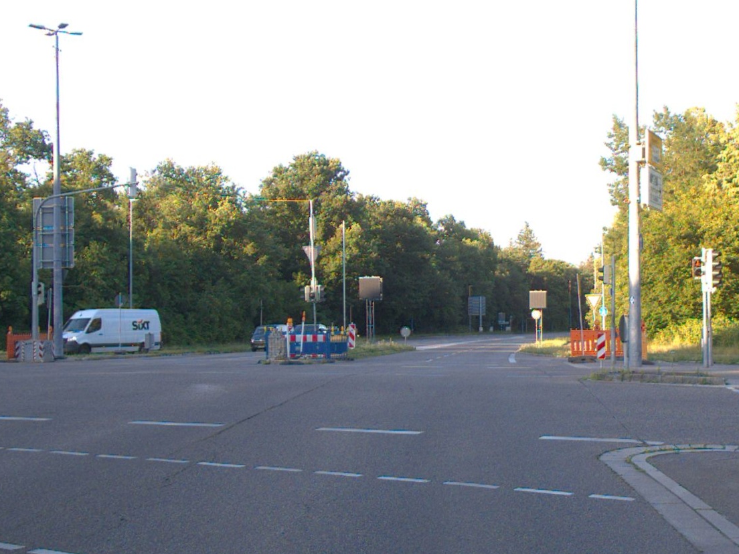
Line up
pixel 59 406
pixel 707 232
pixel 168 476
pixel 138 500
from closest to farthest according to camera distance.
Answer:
pixel 138 500 → pixel 168 476 → pixel 59 406 → pixel 707 232

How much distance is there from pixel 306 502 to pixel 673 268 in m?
52.4

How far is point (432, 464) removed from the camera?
429 inches

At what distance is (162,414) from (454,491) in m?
8.75

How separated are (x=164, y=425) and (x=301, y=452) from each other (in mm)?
3966

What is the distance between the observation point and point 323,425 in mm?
14872

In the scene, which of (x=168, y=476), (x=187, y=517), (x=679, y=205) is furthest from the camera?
(x=679, y=205)

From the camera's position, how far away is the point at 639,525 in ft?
25.1

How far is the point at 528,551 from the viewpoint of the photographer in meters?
6.84

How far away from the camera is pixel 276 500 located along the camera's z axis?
8.86m

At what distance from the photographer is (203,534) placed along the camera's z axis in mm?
7593

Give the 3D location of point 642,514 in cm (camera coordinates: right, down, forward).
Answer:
(208, 173, 804)

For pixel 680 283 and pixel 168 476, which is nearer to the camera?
pixel 168 476

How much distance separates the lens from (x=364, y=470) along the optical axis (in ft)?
34.5

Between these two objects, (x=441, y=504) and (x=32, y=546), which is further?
(x=441, y=504)

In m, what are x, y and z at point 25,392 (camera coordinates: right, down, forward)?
(-7.01, 2.27, 22.85)

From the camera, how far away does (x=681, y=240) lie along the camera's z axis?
59.7m

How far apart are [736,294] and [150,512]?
54496mm

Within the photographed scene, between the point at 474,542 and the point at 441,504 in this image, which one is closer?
the point at 474,542

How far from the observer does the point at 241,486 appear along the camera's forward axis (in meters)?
9.72

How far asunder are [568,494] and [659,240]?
53.5 m

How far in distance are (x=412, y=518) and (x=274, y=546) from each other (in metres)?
1.25

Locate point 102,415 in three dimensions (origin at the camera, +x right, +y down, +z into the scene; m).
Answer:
(-4.10, 2.05, 17.08)
